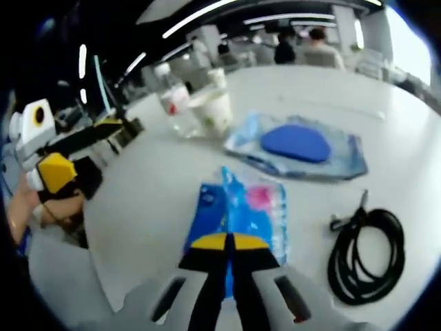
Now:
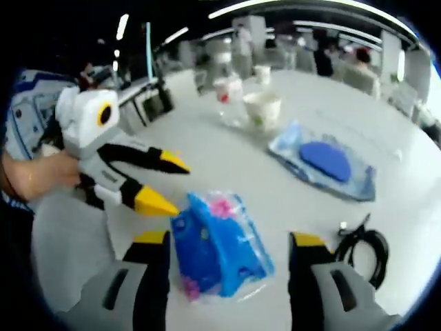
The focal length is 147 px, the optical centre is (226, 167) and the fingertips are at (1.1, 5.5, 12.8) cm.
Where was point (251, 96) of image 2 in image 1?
[197, 100]
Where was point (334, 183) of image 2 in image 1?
[312, 167]
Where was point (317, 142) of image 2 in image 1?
[281, 127]
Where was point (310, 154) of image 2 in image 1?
[275, 142]
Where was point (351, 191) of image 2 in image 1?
[336, 170]
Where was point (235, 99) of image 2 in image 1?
[182, 108]
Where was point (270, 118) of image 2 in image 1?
[221, 117]
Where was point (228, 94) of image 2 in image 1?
[174, 105]
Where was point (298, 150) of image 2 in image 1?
[260, 142]
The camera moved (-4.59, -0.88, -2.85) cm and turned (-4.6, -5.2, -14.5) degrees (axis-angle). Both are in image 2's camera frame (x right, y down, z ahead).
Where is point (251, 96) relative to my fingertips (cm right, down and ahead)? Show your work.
In image 1: (197, 100)
Lens distortion: too large to triangulate
Depth ~ 27.4 cm
Right of the camera ~ 5.0 cm
Down from the camera ~ -14.7 cm
From the fingertips = (right, down, depth) - fingertips = (5.0, -14.7, 27.4) - (1.1, 5.5, 12.8) = (3.9, -20.2, 14.6) cm
Between the fingers? no
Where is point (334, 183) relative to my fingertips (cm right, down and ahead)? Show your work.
In image 1: (312, 167)
Lens distortion: too large to triangulate
Depth ~ 18.2 cm
Right of the camera ~ 16.7 cm
Down from the camera ~ 2.5 cm
From the fingertips = (right, down, depth) - fingertips = (16.7, 2.5, 18.2) - (1.1, 5.5, 12.8) = (15.6, -3.0, 5.4) cm
Between the fingers? no
